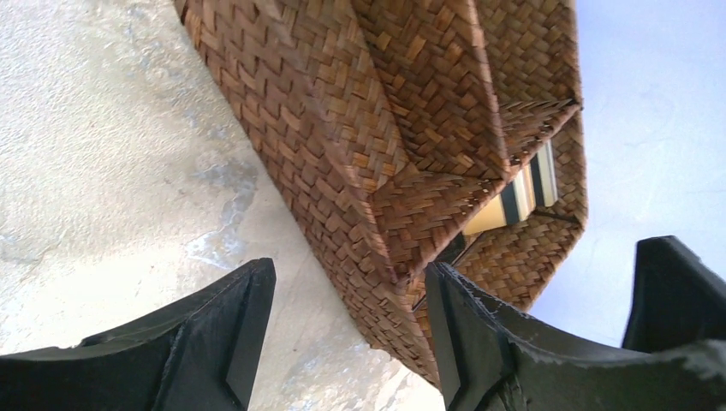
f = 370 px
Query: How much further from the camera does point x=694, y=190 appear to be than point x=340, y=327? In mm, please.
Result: Depth difference is 94 mm.
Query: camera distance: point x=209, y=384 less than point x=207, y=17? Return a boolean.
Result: True
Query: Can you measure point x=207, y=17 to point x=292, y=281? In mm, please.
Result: Just about 144 mm.
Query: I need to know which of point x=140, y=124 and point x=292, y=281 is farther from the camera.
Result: Point x=292, y=281 is further away.
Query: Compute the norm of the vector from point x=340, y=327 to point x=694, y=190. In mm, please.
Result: Roughly 358 mm.
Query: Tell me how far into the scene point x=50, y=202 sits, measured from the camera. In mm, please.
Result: Estimated at 145 mm.
